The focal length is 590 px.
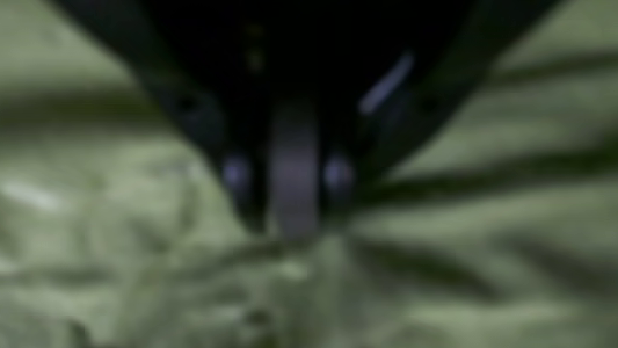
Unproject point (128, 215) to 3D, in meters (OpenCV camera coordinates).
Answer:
(-0.035, 0.008, 0.113)

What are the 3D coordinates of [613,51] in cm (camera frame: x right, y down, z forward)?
(5.6, -2.3, 11.0)

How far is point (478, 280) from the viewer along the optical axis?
0.356 feet

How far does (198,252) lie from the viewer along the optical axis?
0.11 meters

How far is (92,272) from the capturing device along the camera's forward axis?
0.12 m

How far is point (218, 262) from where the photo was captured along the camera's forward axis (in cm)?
11.4

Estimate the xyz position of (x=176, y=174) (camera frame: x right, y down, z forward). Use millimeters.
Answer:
(-25, 0, 111)

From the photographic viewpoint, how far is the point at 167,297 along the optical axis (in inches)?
4.51

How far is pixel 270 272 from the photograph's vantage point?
0.369ft

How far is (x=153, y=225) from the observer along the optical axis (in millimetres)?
114

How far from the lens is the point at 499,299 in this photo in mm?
108

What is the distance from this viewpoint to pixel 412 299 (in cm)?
10.9
